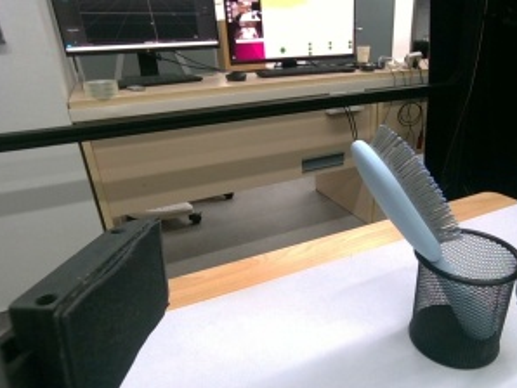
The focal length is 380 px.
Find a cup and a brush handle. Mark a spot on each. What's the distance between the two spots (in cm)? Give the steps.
Cup: pixel (464, 293), depth ≈ 30.2 cm
Brush handle: pixel (380, 181), depth ≈ 26.4 cm
Gap across the image ≈ 11.6 cm
Depth gap = 30.2 - 26.4 = 3.8 cm
Total distance = √(gap across the image² + depth gap²) = √(11.6² + 3.8²) = 12.2 cm
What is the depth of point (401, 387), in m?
0.320
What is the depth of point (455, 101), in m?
1.442
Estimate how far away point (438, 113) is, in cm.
148.3
